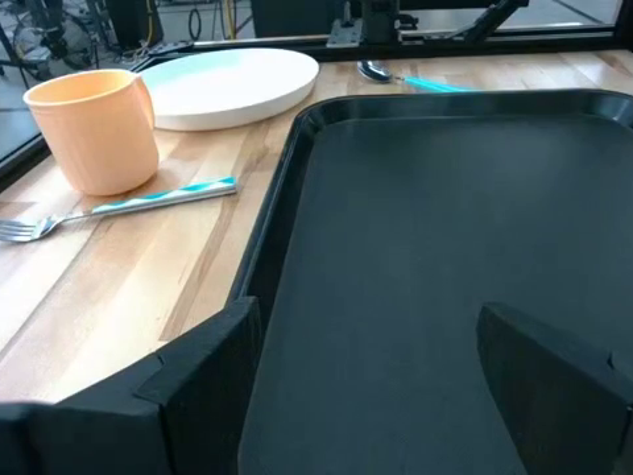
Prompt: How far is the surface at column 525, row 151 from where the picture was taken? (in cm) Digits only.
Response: 36.5

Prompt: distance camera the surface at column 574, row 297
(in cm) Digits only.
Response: 22.7

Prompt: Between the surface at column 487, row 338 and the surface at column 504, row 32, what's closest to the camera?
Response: surface at column 487, row 338

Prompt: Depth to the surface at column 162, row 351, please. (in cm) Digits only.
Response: 7.5

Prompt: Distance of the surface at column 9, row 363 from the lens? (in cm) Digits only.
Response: 24.6

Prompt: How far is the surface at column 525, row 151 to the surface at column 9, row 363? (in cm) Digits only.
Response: 40.4

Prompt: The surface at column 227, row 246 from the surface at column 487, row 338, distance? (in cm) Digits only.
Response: 22.7

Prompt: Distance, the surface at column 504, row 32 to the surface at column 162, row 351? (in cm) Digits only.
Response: 75.4

